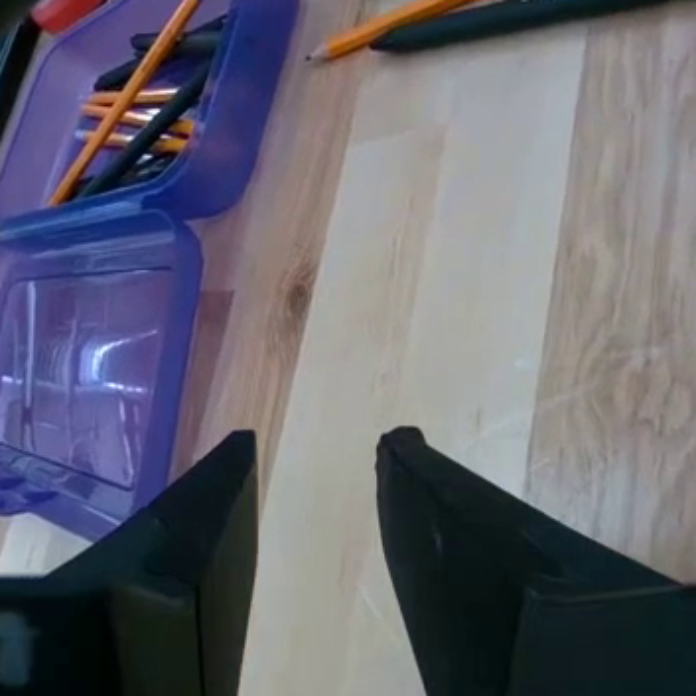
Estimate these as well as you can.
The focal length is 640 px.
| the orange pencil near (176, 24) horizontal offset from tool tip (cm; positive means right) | -5.4 |
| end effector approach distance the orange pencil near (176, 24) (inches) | 10.1 |
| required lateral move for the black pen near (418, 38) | right |
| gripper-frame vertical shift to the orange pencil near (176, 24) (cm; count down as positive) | -9.9 |
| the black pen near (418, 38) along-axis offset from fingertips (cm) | 16.5 |
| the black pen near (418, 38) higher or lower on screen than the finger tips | higher |
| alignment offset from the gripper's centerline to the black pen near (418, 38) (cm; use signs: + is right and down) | 4.8, -8.3 |
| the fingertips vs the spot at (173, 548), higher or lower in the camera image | higher |
